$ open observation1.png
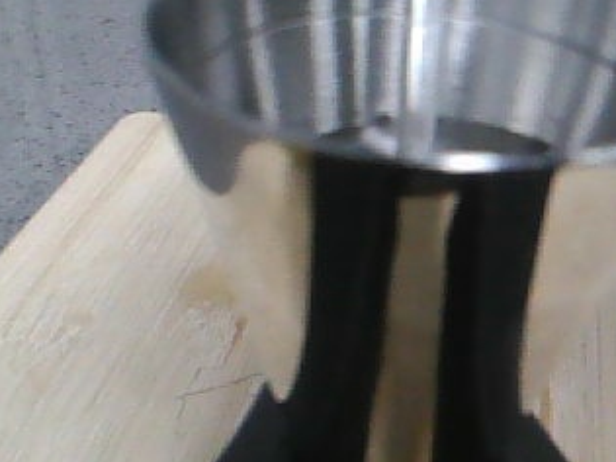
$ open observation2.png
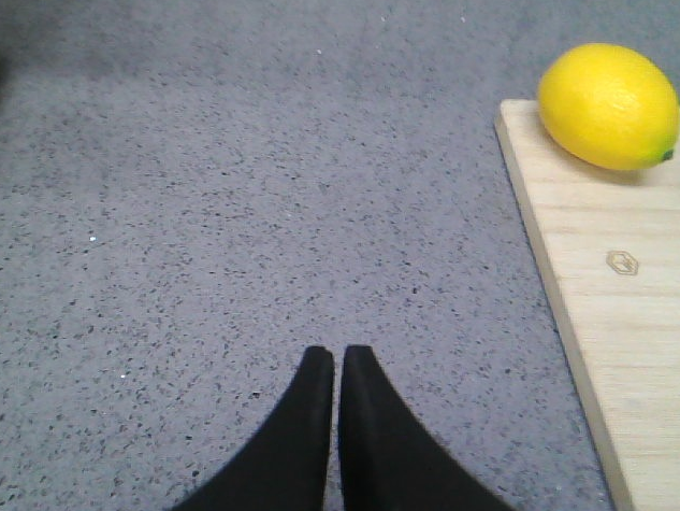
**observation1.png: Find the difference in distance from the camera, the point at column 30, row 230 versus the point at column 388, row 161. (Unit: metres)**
0.222

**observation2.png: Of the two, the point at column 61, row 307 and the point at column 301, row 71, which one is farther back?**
point at column 301, row 71

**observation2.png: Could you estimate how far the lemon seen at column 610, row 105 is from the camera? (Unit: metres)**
0.296

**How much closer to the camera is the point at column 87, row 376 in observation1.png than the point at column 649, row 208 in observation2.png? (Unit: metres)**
0.088

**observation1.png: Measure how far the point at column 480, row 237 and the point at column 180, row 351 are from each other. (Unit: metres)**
0.181

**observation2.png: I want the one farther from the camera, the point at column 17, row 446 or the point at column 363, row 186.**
point at column 363, row 186

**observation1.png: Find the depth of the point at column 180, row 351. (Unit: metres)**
0.237

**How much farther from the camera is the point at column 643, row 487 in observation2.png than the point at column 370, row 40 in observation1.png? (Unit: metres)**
0.125

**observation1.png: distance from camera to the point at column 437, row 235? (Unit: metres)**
0.063

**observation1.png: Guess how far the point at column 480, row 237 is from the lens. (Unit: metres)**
0.064

